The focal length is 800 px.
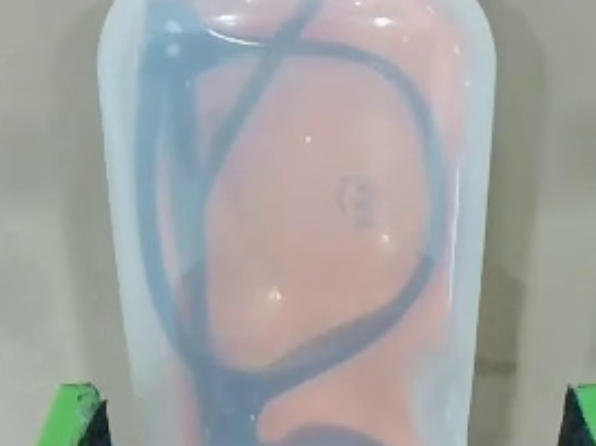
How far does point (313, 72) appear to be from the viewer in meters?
0.14

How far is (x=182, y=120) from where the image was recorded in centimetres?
14.0

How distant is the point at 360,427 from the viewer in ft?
0.52

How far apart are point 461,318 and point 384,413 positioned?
0.03 metres

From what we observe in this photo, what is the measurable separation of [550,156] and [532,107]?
10mm

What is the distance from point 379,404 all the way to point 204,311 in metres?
0.04

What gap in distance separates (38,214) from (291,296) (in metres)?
0.05

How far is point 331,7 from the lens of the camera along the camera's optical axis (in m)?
0.13

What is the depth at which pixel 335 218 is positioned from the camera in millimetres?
145

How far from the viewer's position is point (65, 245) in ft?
0.52

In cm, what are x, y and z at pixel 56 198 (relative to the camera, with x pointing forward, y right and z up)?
(15.5, -4.8, 0.5)

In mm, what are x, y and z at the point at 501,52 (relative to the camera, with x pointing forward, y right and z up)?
(137, 36, 31)

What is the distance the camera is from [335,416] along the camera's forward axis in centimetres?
15.8

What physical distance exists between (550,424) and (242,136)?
9.2 cm

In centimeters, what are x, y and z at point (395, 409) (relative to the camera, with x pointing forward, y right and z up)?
(15.8, 1.9, -3.8)

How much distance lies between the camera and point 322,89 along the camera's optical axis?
137 mm

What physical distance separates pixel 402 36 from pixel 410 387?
0.225 ft

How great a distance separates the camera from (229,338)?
0.504 feet
